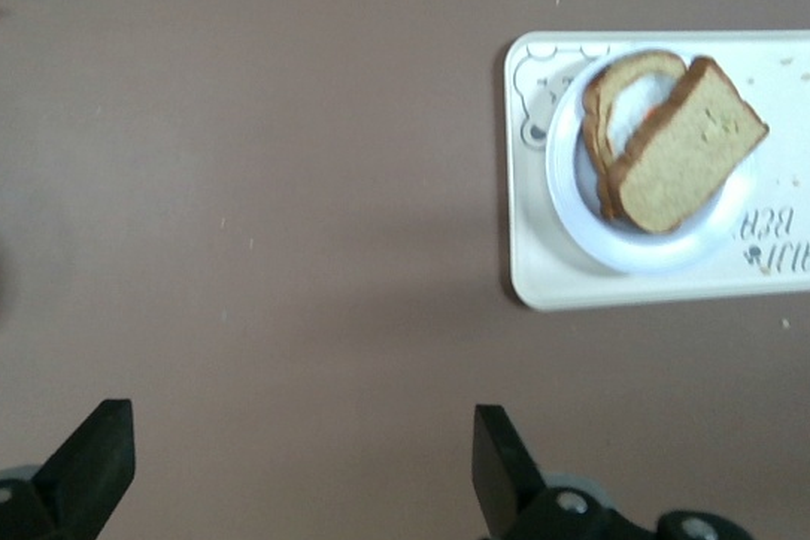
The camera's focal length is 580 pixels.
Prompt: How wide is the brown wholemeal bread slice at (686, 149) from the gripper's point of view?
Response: Approximately 5.7 inches

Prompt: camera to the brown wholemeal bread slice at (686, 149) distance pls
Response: Approximately 20.4 inches

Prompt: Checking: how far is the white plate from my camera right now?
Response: Approximately 22.7 inches

